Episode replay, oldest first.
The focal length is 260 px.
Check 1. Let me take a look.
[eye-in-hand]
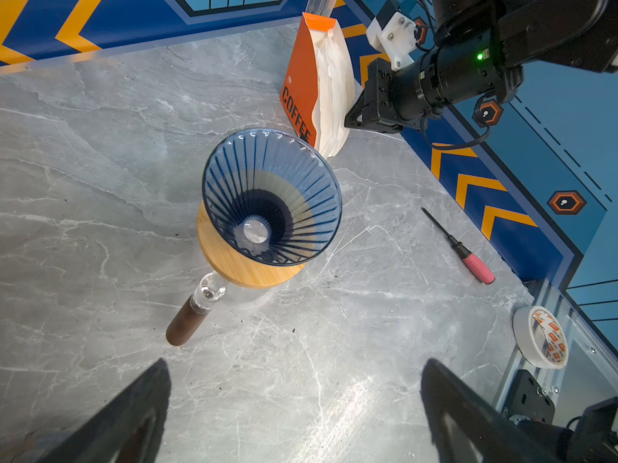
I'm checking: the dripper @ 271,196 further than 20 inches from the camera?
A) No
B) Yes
A)
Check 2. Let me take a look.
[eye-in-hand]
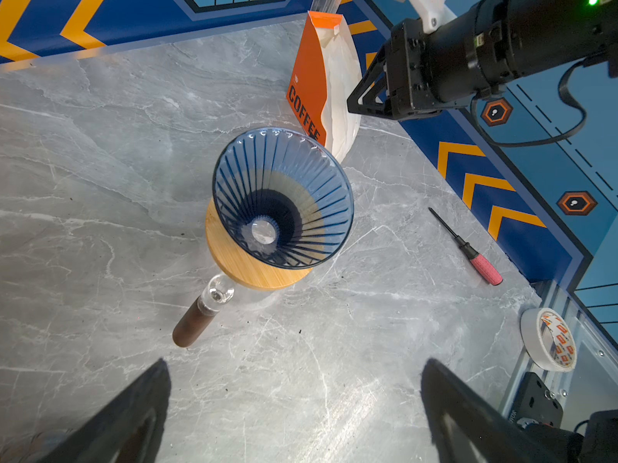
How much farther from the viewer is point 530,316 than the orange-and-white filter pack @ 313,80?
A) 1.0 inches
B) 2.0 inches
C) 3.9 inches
C)
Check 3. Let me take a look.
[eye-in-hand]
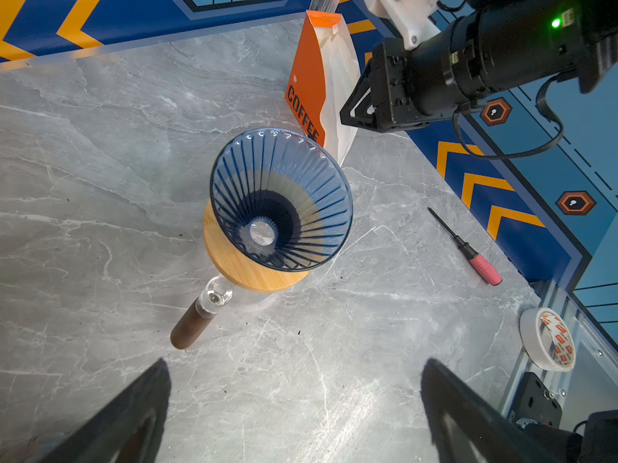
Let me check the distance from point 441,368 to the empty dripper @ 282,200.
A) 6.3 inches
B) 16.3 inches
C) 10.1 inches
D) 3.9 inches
A)
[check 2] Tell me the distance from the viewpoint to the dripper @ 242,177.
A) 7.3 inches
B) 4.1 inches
A)
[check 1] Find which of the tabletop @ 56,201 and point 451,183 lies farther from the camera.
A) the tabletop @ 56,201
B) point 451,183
B)
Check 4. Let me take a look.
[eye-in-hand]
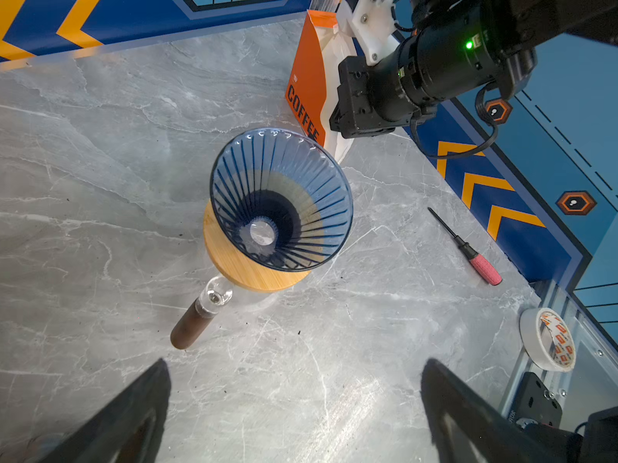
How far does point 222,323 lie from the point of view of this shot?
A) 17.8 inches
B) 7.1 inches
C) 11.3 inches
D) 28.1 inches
C)
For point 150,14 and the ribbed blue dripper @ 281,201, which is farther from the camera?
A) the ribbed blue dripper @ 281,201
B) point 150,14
B)
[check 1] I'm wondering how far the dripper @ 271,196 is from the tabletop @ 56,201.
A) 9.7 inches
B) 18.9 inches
A)
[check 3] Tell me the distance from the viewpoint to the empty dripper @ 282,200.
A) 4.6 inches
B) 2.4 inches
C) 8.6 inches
C)
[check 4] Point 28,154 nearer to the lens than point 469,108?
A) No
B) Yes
B)
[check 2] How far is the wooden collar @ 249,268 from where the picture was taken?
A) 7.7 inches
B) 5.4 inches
A)
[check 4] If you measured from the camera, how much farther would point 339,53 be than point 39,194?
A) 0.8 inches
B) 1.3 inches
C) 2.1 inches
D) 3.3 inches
D)
